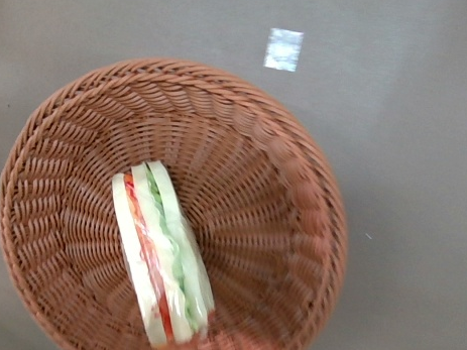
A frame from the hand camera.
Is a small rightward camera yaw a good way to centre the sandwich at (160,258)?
No
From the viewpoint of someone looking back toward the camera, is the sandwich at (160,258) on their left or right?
Right
